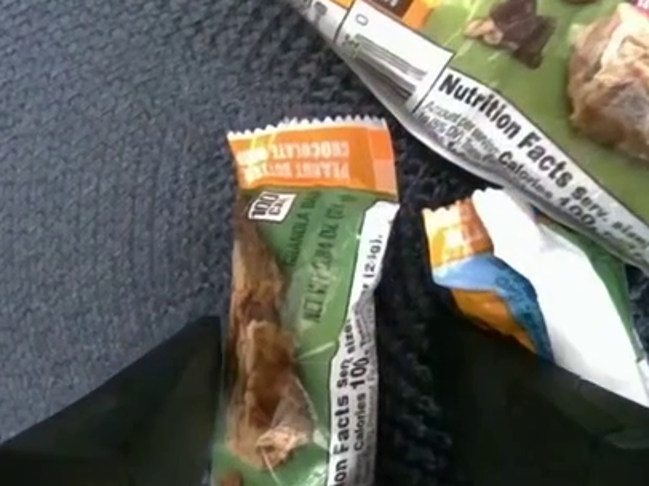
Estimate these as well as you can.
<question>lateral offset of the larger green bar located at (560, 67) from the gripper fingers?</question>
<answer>Looks like 1.3 in to the right.</answer>
